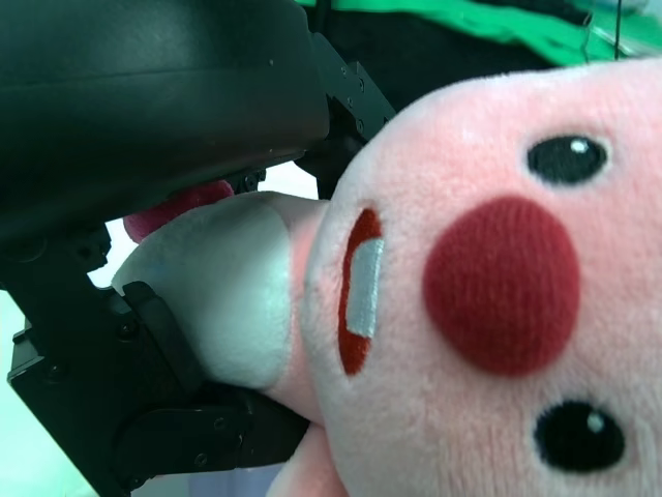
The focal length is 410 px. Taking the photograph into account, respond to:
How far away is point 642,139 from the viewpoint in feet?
0.178

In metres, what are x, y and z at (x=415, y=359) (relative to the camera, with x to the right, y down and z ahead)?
(0.012, 0.017, 0.061)

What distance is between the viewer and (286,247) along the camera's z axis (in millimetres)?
86

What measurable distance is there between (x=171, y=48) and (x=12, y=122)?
0.024m

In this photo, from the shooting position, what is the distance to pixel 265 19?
0.239 ft

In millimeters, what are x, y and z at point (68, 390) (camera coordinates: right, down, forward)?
(-50, 27, 76)

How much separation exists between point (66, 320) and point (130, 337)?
0.011m

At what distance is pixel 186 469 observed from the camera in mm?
88

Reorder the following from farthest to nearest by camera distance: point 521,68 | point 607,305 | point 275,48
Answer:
point 521,68 → point 275,48 → point 607,305

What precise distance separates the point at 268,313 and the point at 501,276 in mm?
47

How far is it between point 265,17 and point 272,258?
4.5 centimetres

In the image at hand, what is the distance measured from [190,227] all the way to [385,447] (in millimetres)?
64

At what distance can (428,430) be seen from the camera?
0.059m

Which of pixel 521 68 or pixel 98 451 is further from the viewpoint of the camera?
pixel 521 68

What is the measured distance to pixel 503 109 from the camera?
0.211 ft

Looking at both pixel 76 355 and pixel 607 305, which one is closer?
pixel 607 305

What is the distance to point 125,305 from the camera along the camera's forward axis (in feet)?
0.260

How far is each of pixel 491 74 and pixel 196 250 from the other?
2.290 ft

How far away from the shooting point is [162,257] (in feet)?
0.311

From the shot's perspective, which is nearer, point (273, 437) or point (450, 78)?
point (273, 437)

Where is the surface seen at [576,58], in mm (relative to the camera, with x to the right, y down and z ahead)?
(377, -299, 638)

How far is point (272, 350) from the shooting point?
0.084 m

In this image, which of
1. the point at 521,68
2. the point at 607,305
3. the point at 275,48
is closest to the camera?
the point at 607,305
